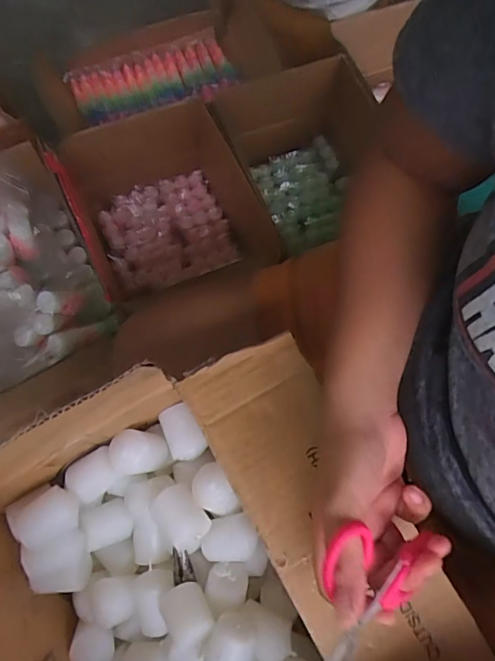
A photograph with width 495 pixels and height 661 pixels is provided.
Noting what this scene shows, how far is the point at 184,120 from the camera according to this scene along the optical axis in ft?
2.654

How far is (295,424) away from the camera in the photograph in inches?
14.23

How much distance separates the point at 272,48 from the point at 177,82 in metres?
0.200

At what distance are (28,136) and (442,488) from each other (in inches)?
31.22

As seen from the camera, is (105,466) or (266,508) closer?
(266,508)

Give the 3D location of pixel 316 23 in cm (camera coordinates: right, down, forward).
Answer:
(12.8, -56.4, 86.3)

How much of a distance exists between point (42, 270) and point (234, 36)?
22.34 inches

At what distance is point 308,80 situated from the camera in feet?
2.782

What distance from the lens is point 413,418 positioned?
37.3 centimetres

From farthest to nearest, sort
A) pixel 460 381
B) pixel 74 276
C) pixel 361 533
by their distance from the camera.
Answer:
pixel 74 276 > pixel 460 381 > pixel 361 533

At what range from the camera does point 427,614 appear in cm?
31.3

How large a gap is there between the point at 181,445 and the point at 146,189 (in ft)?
2.126

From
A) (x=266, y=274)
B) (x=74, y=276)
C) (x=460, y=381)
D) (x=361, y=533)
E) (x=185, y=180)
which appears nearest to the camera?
(x=361, y=533)

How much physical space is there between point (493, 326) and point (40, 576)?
1.293ft

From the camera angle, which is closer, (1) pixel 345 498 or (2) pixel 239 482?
(1) pixel 345 498

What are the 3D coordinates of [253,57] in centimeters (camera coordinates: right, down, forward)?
(1.1, -52.7, 90.6)

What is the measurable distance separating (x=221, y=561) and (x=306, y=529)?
0.110 meters

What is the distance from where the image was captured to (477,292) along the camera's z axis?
0.230 m

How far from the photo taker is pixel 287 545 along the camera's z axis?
1.089 ft

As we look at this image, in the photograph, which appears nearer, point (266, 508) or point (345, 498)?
point (345, 498)

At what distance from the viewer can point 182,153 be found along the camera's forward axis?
896 millimetres

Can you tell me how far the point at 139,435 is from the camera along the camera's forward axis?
0.415m

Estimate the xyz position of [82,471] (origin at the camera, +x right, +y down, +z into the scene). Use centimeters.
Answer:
(-14.3, 12.2, 40.6)
